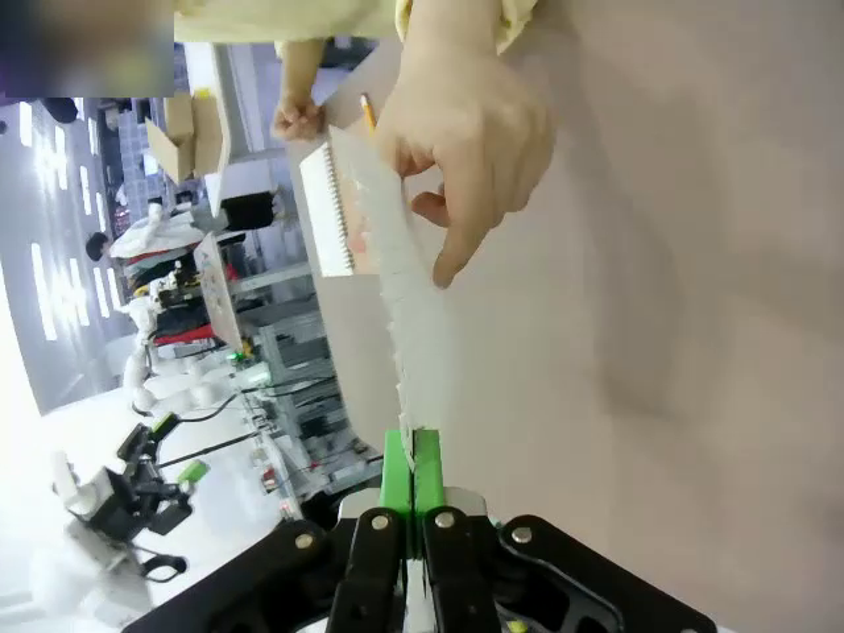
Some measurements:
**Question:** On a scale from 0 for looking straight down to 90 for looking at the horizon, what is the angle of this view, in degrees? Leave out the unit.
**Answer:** 61

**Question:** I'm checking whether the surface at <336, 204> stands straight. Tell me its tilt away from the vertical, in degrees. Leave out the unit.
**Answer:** 88

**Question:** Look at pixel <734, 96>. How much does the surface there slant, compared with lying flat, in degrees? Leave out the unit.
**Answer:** 0

